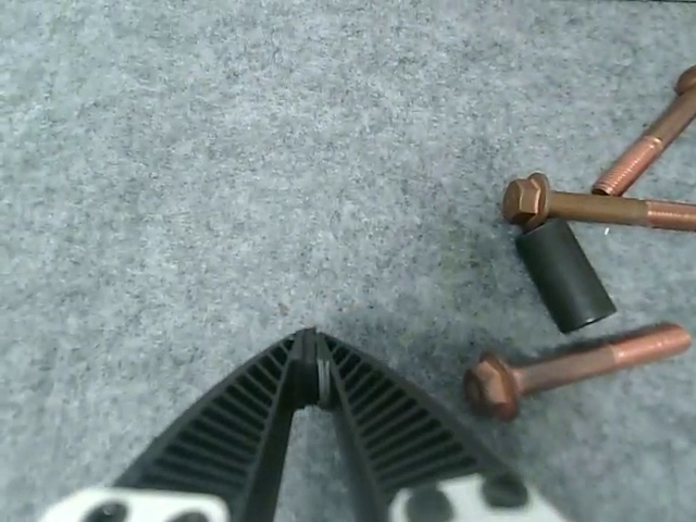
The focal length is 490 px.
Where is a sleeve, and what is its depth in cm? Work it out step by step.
Pixel: (562, 275)
Edges: (539, 227), (589, 323)
Size in pixels = √((589 - 539)² + (323 - 227)²) = 108 px
Physical size ≈ 3.4 cm
Depth = focal length · physical size / size in pixels = 490 · 3.4 / 108 = 15.4 cm
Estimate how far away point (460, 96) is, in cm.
20.2
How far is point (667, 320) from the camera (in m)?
0.167
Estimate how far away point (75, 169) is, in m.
0.183
